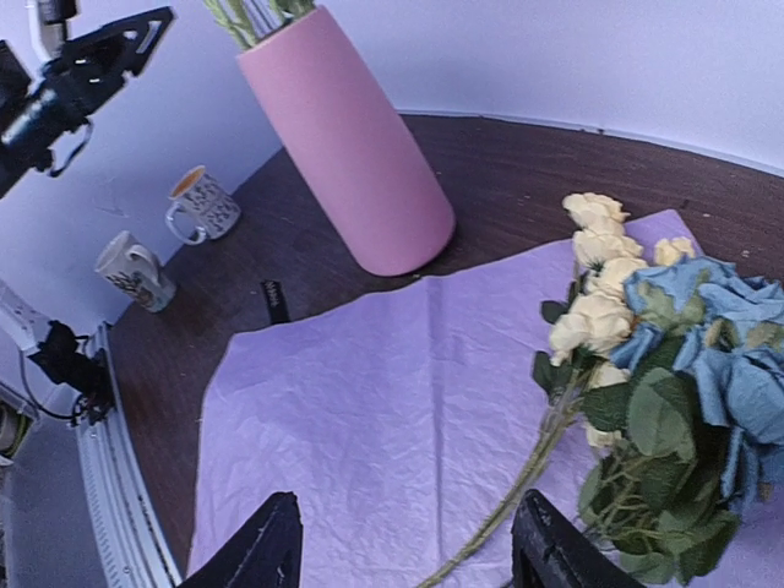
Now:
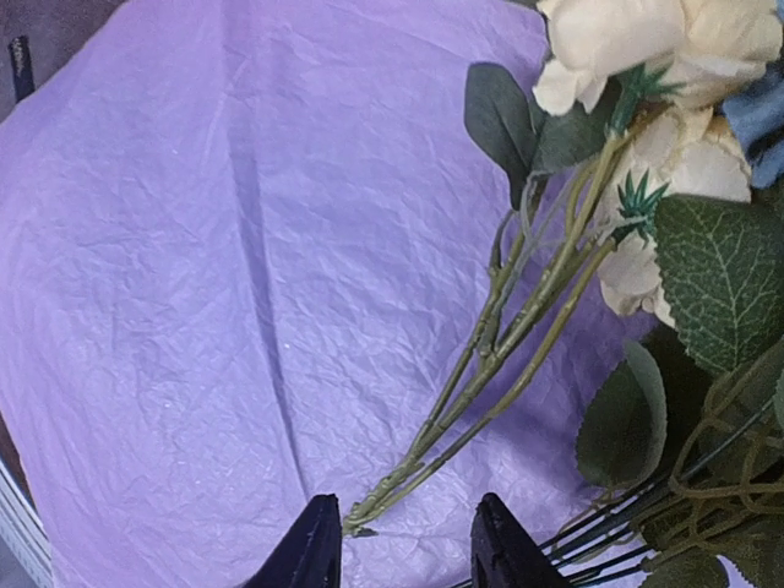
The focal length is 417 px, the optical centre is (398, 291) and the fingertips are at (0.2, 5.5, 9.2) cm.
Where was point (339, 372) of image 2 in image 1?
[469, 480]
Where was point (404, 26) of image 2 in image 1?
[512, 335]
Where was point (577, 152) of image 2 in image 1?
[567, 379]
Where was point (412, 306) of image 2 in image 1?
[506, 450]
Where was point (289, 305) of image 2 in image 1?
[450, 450]
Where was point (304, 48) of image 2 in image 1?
[468, 341]
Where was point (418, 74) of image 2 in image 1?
[516, 356]
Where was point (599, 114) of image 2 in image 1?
[572, 364]
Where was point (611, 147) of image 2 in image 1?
[576, 375]
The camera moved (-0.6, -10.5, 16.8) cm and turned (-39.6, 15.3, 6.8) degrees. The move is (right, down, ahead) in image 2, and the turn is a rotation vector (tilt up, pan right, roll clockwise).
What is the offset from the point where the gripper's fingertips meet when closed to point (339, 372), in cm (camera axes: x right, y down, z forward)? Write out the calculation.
In image 1: (469, 480)
Lens distortion: too large to triangulate
Estimated depth ~ 14.1 cm
Right of the camera = (x - centre x) * depth / focal length = (339 - 398) * 14.1 / 417 = -2.0 cm
Down from the camera = (y - centre y) * depth / focal length = (372 - 291) * 14.1 / 417 = 2.7 cm
Offset = (right, down, depth) - fingertips = (-2.0, 2.7, 14.1) - (0.2, 5.5, 9.2) = (-2.2, -2.8, 4.9) cm
Between the fingers? no
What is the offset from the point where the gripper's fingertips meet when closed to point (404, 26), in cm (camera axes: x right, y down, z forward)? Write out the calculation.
In image 1: (512, 335)
Lens distortion: too large to triangulate
Estimated depth ~ 13.1 cm
Right of the camera ~ 0.2 cm
Down from the camera ~ -9.7 cm
Offset = (right, down, depth) - fingertips = (0.2, -9.7, 13.1) - (0.2, 5.5, 9.2) = (0.0, -15.2, 3.9) cm
Between the fingers? no
